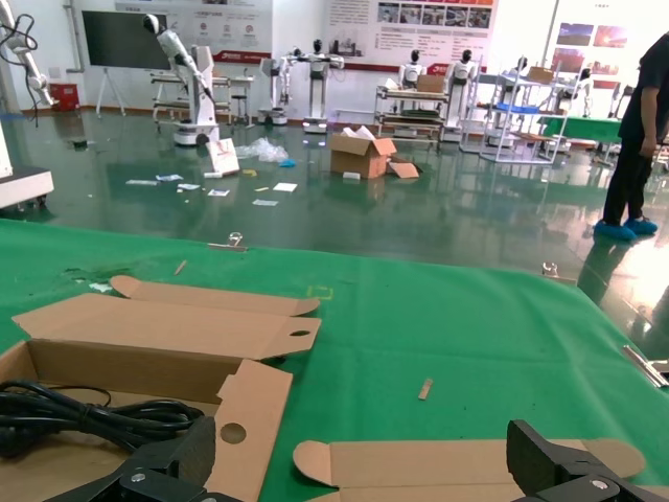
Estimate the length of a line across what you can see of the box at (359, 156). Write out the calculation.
Physical size ≈ 56.6 cm
Edge pixels: (331, 154), (386, 159)
Size in the image = √((386 - 331)² + (159 - 154)²) = 55 px
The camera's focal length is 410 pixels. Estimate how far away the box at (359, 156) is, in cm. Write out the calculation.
Depth = focal length × physical size / size in the image = 410 × 56.6 / 55 = 421.9 cm
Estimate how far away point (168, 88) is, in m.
5.511
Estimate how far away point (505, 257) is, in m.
2.664
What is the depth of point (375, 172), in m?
4.167
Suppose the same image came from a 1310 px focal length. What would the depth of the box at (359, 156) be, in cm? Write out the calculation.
Depth = focal length × physical size / size in the image = 1310 × 56.6 / 55 = 1348.1 cm
